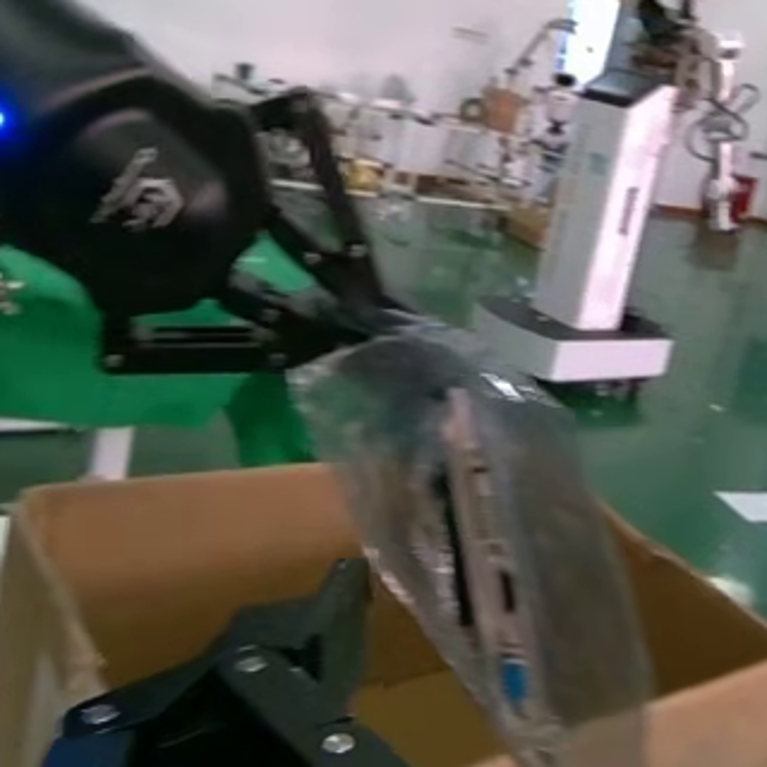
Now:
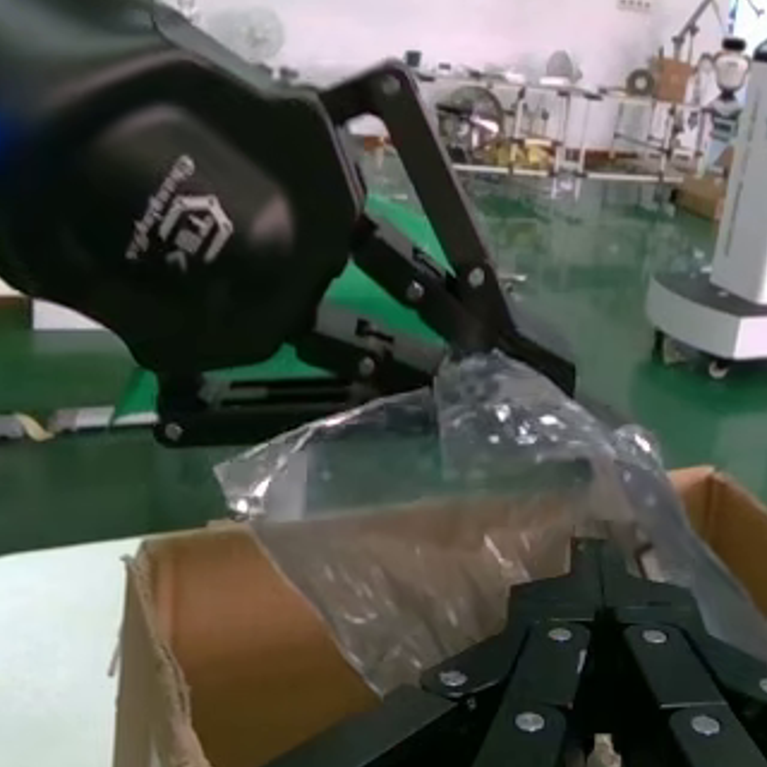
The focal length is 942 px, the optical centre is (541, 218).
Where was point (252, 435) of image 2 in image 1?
[179, 365]
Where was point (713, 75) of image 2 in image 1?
[543, 108]
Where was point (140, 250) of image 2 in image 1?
[103, 217]
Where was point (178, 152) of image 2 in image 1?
[144, 144]
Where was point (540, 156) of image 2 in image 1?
[369, 178]
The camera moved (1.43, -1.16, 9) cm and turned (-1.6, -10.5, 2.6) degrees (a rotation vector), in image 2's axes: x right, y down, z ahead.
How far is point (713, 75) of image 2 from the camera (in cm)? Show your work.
In image 1: (543, 108)
Lens distortion: small
Corrected for the turn = (543, 108) rotated by (1.6, 10.5, -2.6) degrees = (712, 75)
Parallax in x = 712 − 713 = -1 px, too small to triangulate
Depth by eye ≈ 646.2 cm
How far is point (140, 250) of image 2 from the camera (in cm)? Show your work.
In image 1: (103, 217)
Lens distortion: small
Corrected for the turn = (103, 217) rotated by (1.6, 10.5, -2.6) degrees = (298, 206)
Parallax in x = 298 − 140 = 158 px
Pixels from centre = 298 − 541 = -243 px
Depth = (focal length × move right − pixels from centre × move ahead) / parallax = (942 × 1.43 − (-243) × 9) / 158 = (1347.06 − (-2187)) / 158 = 3534.06 / 158 = 22.4 cm
